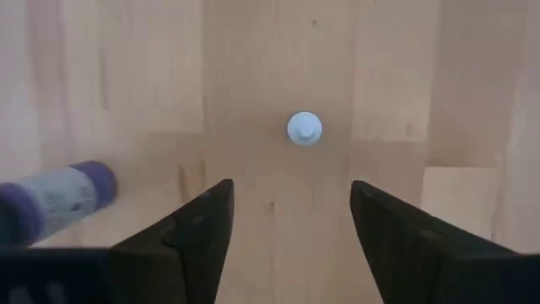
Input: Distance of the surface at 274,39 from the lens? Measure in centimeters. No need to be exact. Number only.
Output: 16
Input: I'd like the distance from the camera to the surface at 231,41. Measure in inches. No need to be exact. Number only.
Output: 6
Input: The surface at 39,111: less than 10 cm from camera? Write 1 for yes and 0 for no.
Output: 0
